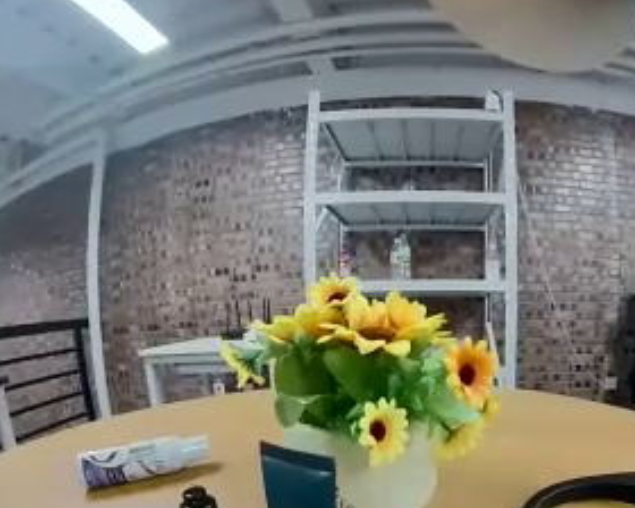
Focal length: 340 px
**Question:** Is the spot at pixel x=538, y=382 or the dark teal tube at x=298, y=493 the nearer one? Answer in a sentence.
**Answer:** Between the spot at pixel x=538, y=382 and the dark teal tube at x=298, y=493, the one closer to the camera is the dark teal tube at x=298, y=493.

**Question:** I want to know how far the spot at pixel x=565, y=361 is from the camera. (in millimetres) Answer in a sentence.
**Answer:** The spot at pixel x=565, y=361 sits 1728 mm from the camera.

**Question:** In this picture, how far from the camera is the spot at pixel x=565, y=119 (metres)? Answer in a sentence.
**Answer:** Seen from the camera, the spot at pixel x=565, y=119 lies at a depth of 2.023 m.

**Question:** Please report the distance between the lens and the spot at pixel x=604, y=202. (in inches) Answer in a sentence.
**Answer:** The depth of the spot at pixel x=604, y=202 is 71.9 in.

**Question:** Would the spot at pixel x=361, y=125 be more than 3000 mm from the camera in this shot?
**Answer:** no

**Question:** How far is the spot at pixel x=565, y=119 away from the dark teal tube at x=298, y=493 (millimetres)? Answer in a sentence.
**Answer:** Taking depth into account, the spot at pixel x=565, y=119 and the dark teal tube at x=298, y=493 are 2764 mm apart.

